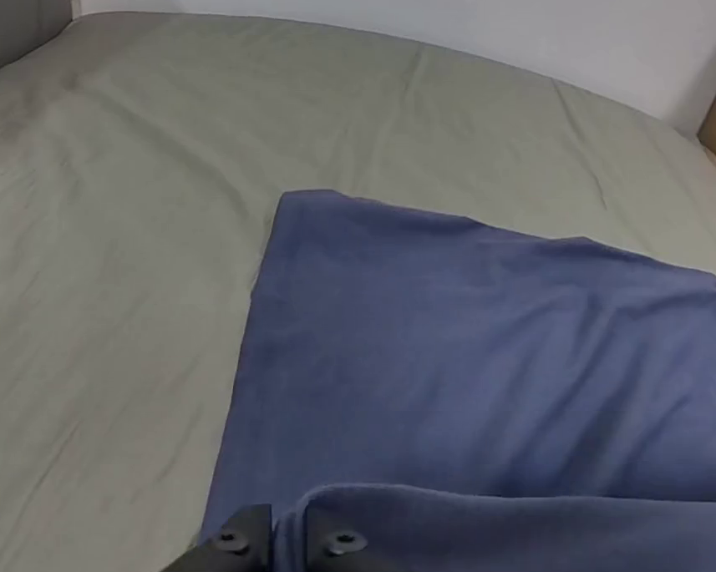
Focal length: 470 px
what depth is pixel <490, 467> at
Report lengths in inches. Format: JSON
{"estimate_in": 9.2}
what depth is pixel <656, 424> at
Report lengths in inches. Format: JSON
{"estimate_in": 10.6}
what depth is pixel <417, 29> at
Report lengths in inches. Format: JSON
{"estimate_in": 34.8}
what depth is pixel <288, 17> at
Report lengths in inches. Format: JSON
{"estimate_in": 33.8}
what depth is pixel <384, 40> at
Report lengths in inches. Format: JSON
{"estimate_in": 33.0}
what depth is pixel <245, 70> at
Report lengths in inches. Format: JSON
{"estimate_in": 23.1}
